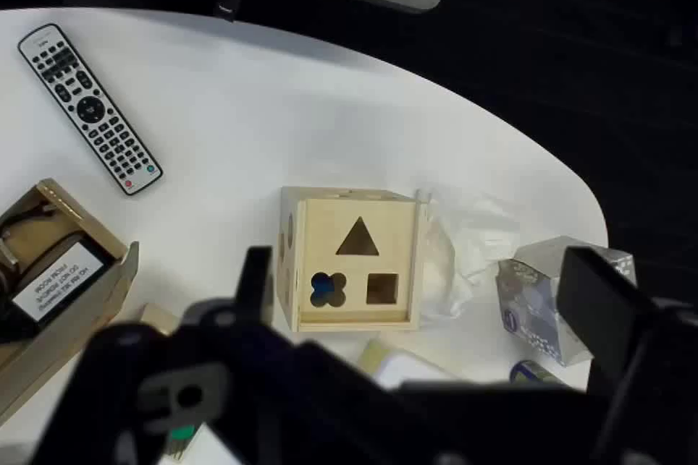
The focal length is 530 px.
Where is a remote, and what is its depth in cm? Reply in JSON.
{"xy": [48, 51], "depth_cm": 58.4}
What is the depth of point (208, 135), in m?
0.650
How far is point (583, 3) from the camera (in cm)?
153.2
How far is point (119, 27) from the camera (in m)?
0.613
